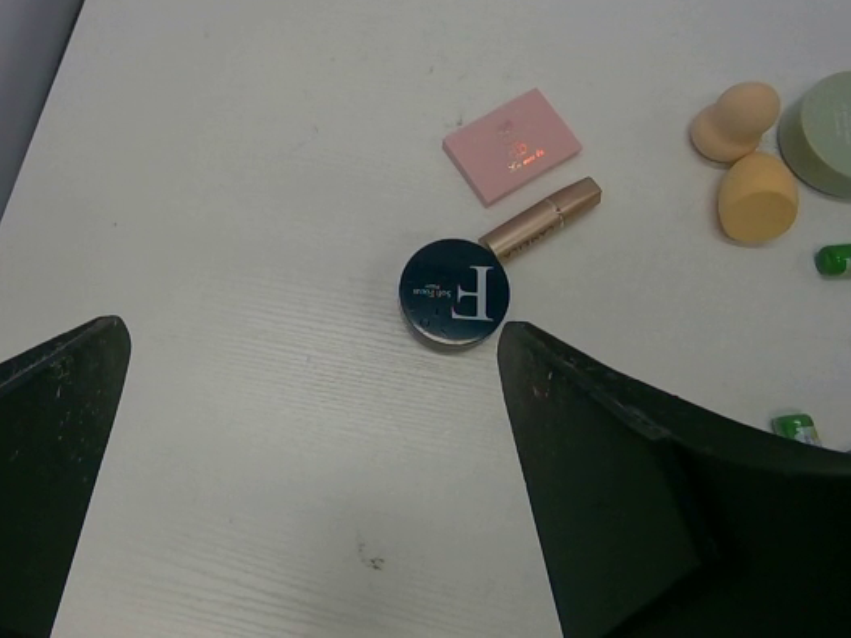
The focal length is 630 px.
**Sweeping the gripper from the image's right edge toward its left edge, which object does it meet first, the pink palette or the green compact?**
The green compact

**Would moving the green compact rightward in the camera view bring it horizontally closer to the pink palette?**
No

